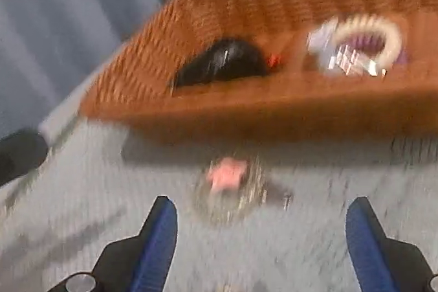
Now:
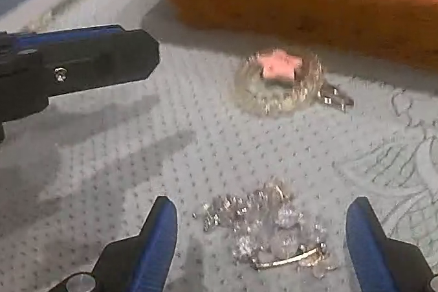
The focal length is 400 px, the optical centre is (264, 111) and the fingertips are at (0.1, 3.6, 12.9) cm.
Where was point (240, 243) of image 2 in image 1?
out of view
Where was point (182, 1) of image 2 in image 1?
[144, 128]
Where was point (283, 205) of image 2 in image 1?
out of view
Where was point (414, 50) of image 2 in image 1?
[344, 130]
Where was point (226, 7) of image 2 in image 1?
[178, 130]
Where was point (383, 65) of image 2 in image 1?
[322, 149]
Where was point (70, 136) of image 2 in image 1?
[60, 253]
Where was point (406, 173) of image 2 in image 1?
[339, 256]
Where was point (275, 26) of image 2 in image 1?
[221, 137]
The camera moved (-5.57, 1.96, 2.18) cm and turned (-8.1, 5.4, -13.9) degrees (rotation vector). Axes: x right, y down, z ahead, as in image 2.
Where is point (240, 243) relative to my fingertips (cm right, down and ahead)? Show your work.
Same point in image 1: out of view, so can't triangulate
Depth by eye: about 14.5 cm
Right of the camera: about -0.9 cm
Down from the camera: about 5.0 cm
Offset = (right, down, depth) - fingertips = (-0.9, 5.0, 14.5) - (0.1, 3.6, 12.9) = (-1.0, 1.4, 1.6) cm
Between the fingers? maybe
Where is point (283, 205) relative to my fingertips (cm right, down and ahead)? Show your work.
Same point in image 1: out of view, so can't triangulate
Depth by eye: about 15.5 cm
Right of the camera = (x - centre x) * depth / focal length = (283 - 264) * 15.5 / 400 = 0.7 cm
Down from the camera = (y - centre y) * depth / focal length = (205 - 111) * 15.5 / 400 = 3.6 cm
Offset = (right, down, depth) - fingertips = (0.7, 3.6, 15.5) - (0.1, 3.6, 12.9) = (0.6, 0.0, 2.6) cm
Between the fingers? no
